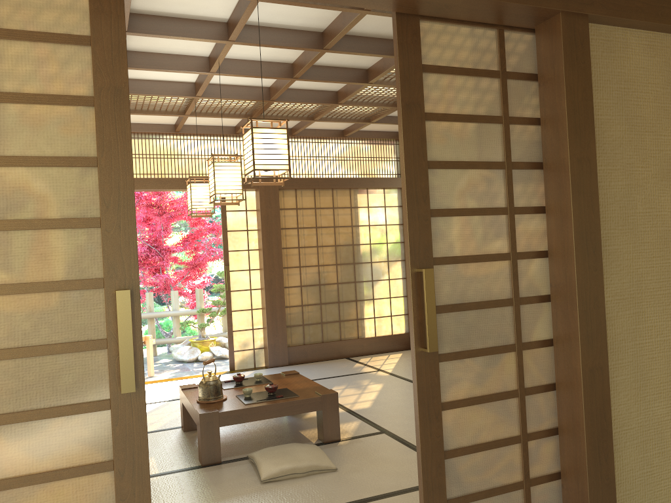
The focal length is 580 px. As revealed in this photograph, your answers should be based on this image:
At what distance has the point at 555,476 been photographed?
2351mm

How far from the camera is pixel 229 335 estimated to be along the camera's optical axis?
23.6ft

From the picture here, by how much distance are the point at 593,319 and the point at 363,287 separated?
5.63 metres

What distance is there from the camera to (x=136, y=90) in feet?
17.1

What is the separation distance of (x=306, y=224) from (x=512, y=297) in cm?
537

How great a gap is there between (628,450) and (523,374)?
533 mm

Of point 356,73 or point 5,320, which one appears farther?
point 356,73

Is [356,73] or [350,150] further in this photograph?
[350,150]

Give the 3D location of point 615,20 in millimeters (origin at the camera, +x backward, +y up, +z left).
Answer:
(-2308, 917, -1112)

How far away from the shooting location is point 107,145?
5.68 ft

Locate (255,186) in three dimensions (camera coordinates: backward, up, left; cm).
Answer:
(-719, 80, 99)

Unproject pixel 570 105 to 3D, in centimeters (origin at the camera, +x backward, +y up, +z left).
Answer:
(-220, 55, -89)

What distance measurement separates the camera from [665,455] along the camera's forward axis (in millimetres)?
2415

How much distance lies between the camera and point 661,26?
2.40 m

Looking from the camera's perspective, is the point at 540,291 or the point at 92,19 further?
the point at 540,291

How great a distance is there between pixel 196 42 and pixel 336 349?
4.39m

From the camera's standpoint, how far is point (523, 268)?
7.62 ft

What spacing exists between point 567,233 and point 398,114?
0.79 metres

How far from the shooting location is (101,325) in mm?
1721

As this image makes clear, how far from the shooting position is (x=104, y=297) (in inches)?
68.0

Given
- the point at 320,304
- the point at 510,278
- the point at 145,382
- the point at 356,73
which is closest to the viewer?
the point at 510,278

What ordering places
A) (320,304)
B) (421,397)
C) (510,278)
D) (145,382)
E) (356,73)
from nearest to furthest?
(421,397) → (510,278) → (356,73) → (145,382) → (320,304)

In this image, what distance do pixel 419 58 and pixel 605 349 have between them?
1316 millimetres
